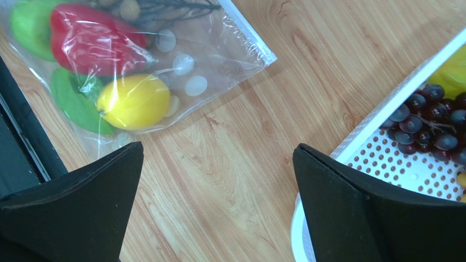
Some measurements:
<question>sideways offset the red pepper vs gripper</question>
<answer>Left: 12.6 cm</answer>
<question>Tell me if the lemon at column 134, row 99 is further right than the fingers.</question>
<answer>No</answer>
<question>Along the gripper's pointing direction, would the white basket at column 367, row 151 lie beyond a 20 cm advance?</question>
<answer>No</answer>
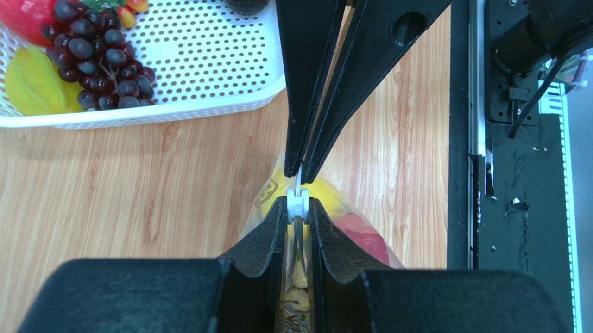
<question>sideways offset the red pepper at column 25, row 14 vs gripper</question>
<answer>Left: 29.8 cm</answer>
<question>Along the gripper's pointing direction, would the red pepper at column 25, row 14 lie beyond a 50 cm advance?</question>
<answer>No</answer>
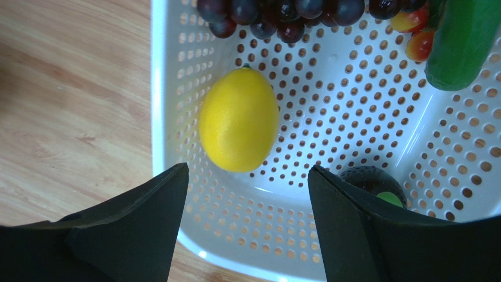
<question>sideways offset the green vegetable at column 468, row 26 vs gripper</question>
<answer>Right: 12.5 cm</answer>
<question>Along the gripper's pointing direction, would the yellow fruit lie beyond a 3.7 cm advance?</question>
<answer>Yes</answer>
